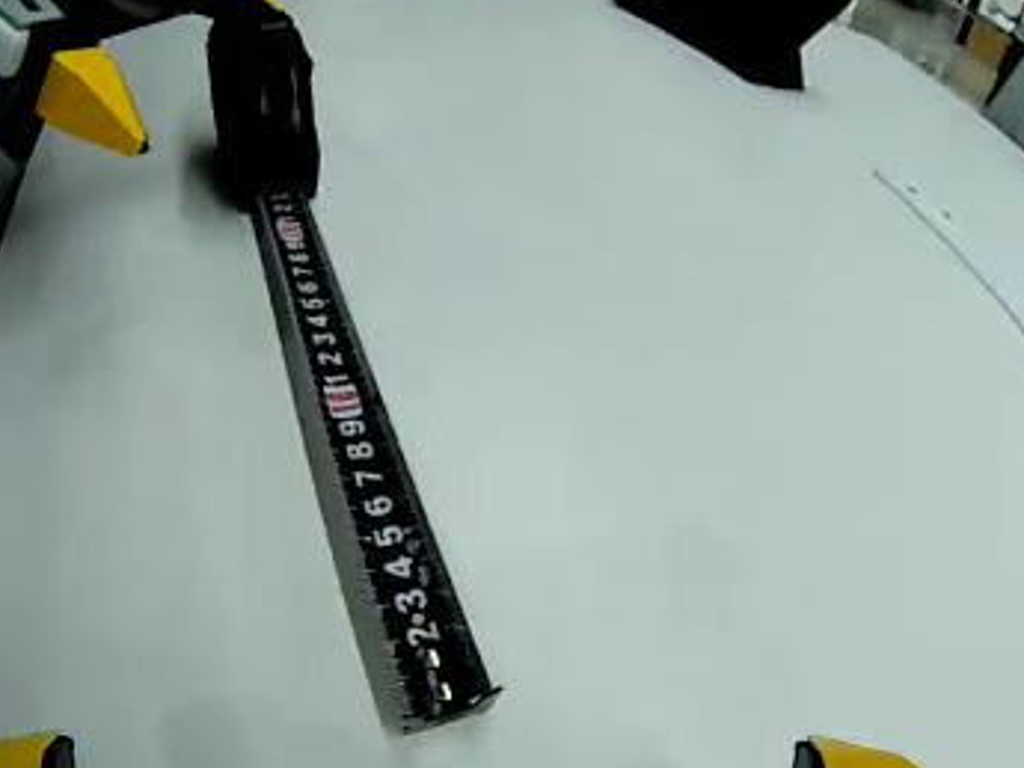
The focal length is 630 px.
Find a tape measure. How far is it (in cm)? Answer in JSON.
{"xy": [390, 558], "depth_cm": 16.5}
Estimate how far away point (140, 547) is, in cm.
17.6
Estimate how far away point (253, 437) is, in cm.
20.0
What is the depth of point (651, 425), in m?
0.21
